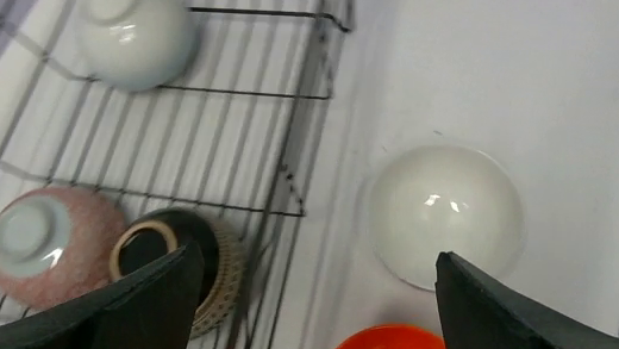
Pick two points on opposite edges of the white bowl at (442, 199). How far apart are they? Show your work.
Physical size: about 13.4 cm
Edges: (369, 229), (520, 200)
Apparent size = sqrt((520 - 369)^2 + (229 - 200)^2) = 154 px
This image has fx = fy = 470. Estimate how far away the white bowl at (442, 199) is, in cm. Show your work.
Depth = focal length * physical size / apparent size = 470 * 13.4 / 154 = 40.9 cm
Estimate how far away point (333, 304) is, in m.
0.40
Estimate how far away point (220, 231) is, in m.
0.37
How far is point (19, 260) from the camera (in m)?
0.36
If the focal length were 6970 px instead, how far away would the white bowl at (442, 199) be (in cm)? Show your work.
Depth = focal length * physical size / apparent size = 6970 * 13.4 / 154 = 606.5 cm
